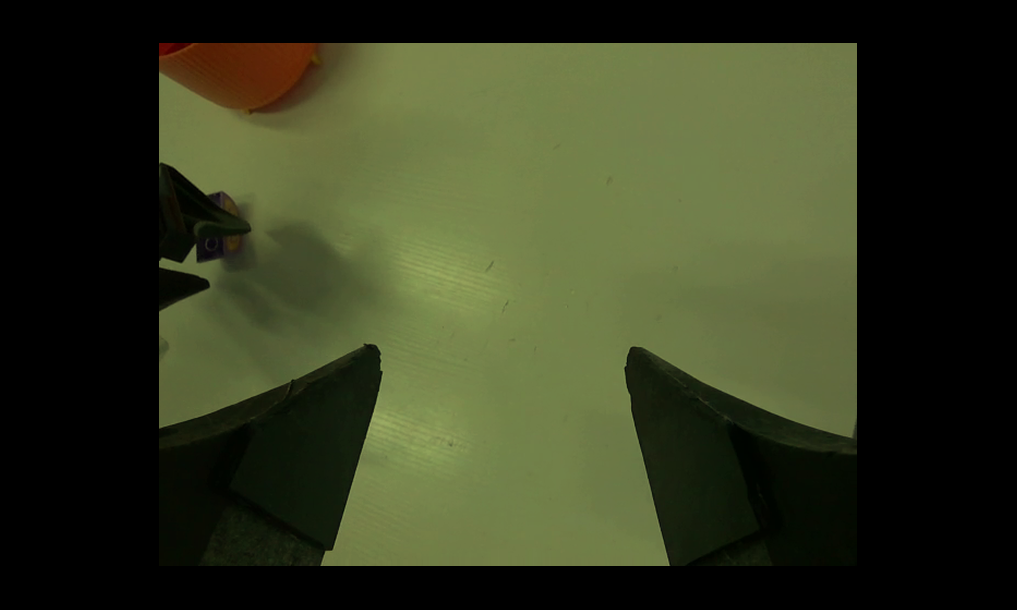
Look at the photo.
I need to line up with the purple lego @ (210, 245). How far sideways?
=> Left 0.273 m.
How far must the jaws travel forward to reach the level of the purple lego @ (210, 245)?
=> Around 0.201 m.
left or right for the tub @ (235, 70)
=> Left.
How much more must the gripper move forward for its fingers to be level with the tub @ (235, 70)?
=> Around 0.291 m.
